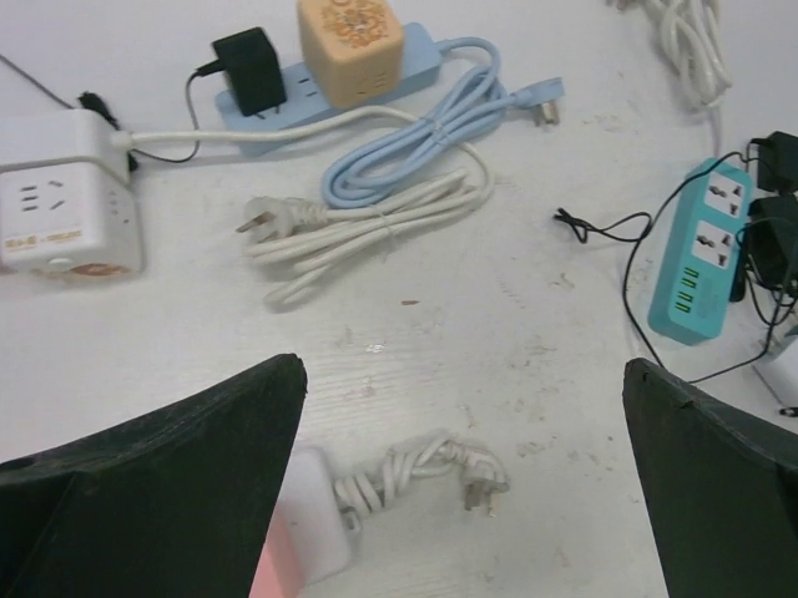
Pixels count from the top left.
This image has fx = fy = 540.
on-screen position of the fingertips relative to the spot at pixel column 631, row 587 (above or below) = above
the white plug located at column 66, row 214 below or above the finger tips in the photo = above
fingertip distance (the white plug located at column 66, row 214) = 11.7 inches
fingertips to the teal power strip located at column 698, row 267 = 13.4 inches
